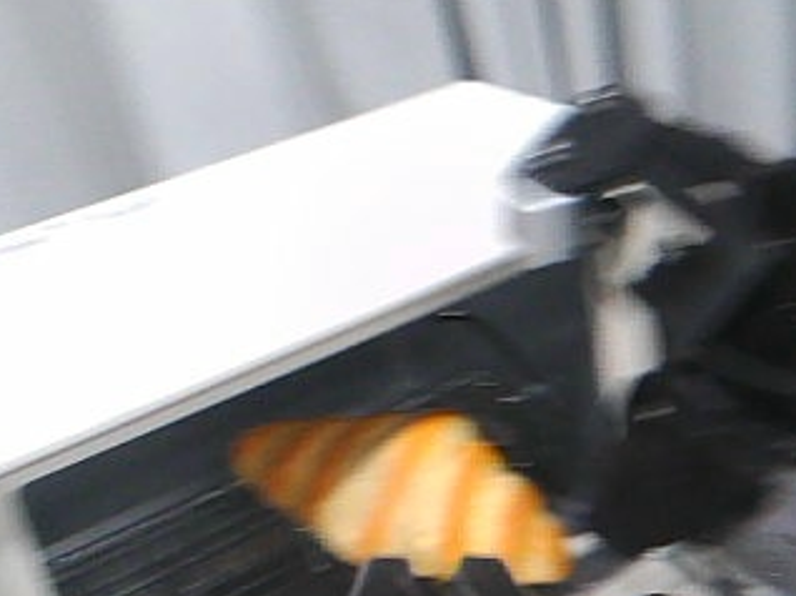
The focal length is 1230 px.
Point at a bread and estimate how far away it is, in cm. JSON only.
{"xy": [411, 484], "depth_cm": 48.6}
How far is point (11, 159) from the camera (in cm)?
65.1
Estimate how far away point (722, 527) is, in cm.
40.0
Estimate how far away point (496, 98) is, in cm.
63.1
